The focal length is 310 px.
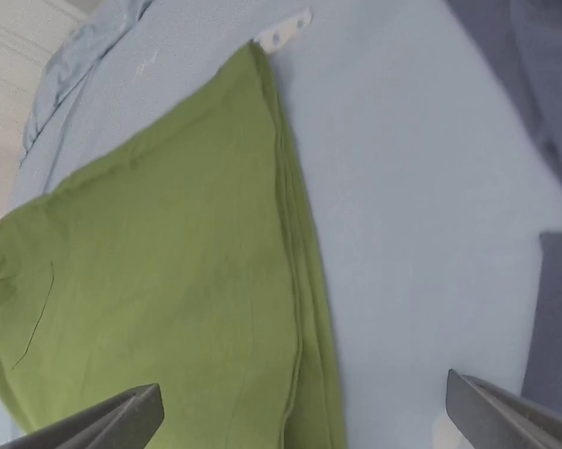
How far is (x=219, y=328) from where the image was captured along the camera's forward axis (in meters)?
0.130

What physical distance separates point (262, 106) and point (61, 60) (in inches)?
34.96

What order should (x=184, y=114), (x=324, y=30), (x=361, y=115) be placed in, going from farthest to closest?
(x=184, y=114) > (x=324, y=30) > (x=361, y=115)

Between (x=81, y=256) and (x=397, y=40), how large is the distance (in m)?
0.281

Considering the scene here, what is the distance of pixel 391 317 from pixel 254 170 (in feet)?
0.310

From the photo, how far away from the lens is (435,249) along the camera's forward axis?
0.099 meters

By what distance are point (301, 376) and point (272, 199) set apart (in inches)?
3.00

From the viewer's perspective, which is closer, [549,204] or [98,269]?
[549,204]

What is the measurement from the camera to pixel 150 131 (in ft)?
0.763

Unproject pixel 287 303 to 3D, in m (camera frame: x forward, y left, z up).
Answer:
(0.117, -0.002, -0.031)

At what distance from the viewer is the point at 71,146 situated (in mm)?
452

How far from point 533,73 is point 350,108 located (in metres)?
0.080

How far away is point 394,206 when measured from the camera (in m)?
0.112

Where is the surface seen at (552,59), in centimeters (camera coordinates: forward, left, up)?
(8.0, -9.8, 6.2)

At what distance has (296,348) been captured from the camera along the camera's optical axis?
10.5 cm

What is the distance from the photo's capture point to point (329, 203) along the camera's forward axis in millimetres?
130

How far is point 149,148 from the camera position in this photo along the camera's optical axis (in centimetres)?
22.7

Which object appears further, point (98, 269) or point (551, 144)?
point (98, 269)

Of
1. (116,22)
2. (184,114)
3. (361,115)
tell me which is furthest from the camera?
(116,22)

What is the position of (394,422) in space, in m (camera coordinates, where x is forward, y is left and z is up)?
(0.088, -0.038, -0.067)

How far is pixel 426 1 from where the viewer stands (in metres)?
0.130

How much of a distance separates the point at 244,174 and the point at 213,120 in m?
0.057
